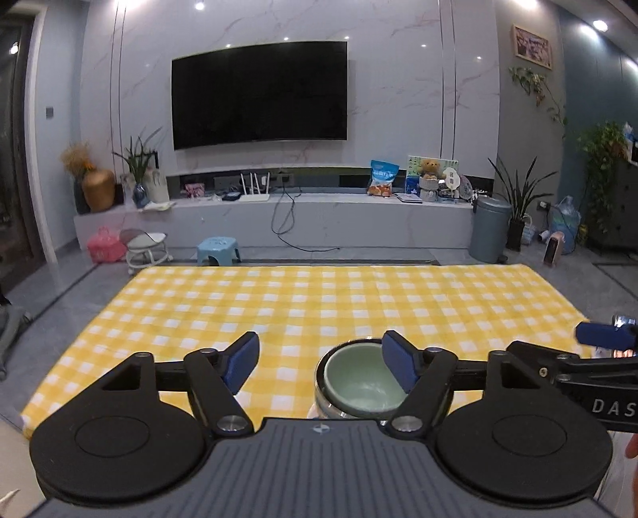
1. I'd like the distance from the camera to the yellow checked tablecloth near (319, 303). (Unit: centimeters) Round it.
Somewhere near 60 cm.
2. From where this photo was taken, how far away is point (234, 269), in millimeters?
That's 745 mm.
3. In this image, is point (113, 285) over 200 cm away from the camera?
No
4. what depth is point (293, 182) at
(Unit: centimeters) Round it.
About 202 cm from the camera.
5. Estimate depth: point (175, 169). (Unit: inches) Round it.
Around 78 in.
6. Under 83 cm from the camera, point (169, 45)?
No
